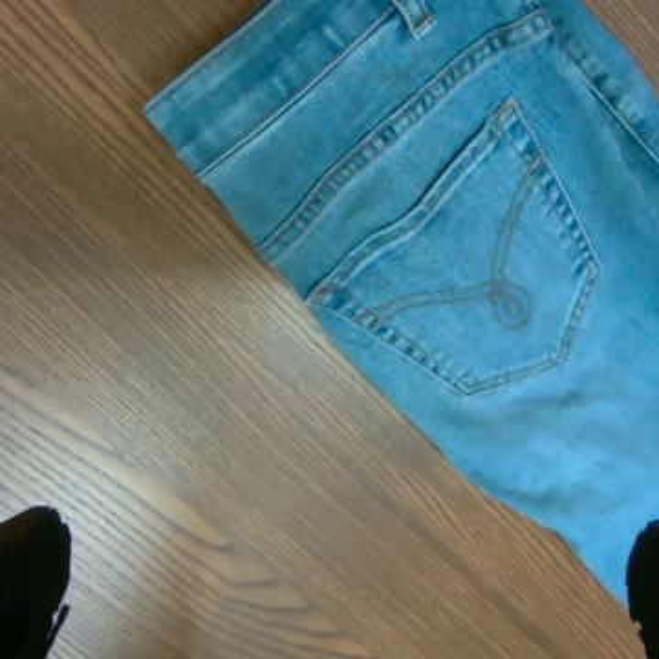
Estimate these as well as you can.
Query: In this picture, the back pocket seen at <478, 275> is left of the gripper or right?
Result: With respect to the fingers, the back pocket seen at <478, 275> is located on the right.
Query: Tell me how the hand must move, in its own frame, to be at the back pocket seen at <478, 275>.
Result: The hand-frame displacement from the fingertips to the back pocket seen at <478, 275> is 6.7 cm to the right, 4.1 cm down and 22.8 cm forward.
